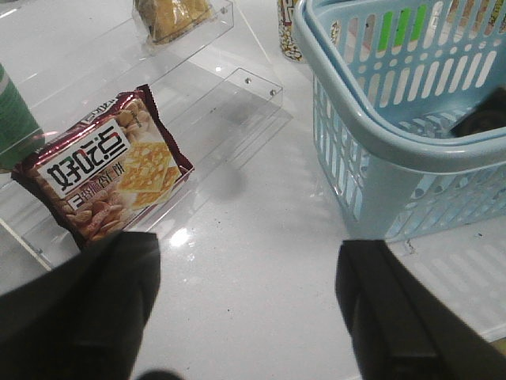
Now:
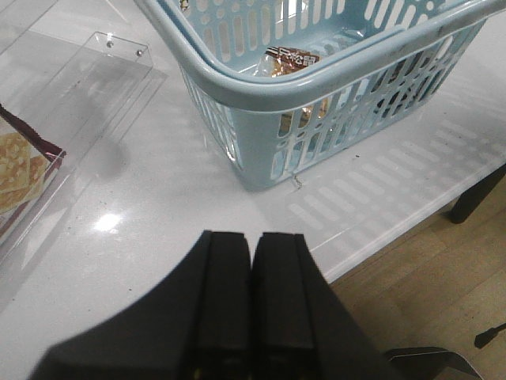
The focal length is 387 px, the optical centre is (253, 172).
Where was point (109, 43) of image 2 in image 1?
[247, 80]
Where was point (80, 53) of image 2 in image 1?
[220, 84]
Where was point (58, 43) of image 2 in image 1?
[202, 73]
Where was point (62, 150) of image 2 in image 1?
[192, 166]
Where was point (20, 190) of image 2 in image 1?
[153, 193]
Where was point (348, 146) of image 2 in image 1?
[471, 222]
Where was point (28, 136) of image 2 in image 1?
[170, 148]
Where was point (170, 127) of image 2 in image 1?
[288, 165]
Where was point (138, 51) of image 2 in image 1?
[272, 91]
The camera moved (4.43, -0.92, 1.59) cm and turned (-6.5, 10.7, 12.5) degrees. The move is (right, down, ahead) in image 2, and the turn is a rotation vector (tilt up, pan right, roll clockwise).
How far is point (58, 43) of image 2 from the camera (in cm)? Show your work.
Same point in image 1: (202, 73)
Lens distortion: small
Without the rotation = (202, 73) rotated by (6.5, -10.7, -12.5) degrees = (95, 42)
Disparity in x = 95 - 58 = 37 px
Pixels from centre = 95 - 253 = -158 px
Depth = (focal length * move right - pixels from centre * move ahead) / disparity = (387 * 4.43 - (-158) * 1.59) / 37 = (1714.41 - (-251.22)) / 37 = 1965.63 / 37 = 53.1 cm
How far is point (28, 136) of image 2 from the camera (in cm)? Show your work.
Same point in image 1: (170, 148)
Lens distortion: small
Without the rotation = (170, 148) rotated by (6.5, -10.7, -12.5) degrees = (81, 129)
Disparity in x = 81 - 28 = 53 px
Pixels from centre = 81 - 253 = -172 px
Depth = (focal length * move right - pixels from centre * move ahead) / disparity = (387 * 4.43 - (-172) * 1.59) / 53 = (1714.41 - (-273.48)) / 53 = 1987.89 / 53 = 37.5 cm
